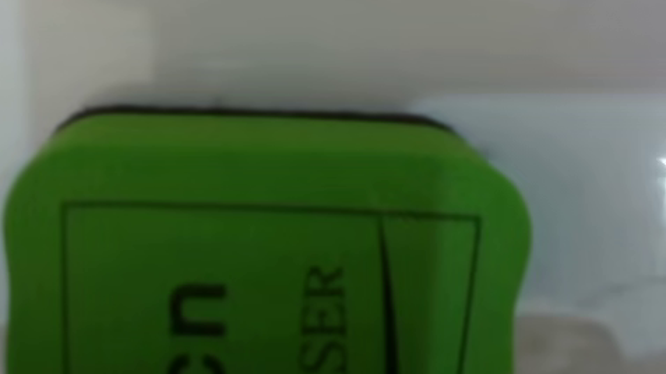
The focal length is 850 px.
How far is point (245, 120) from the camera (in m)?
0.099
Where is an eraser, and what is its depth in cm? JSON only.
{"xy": [263, 345], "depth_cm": 9.4}
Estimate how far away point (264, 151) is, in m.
0.088
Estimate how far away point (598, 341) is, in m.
0.124
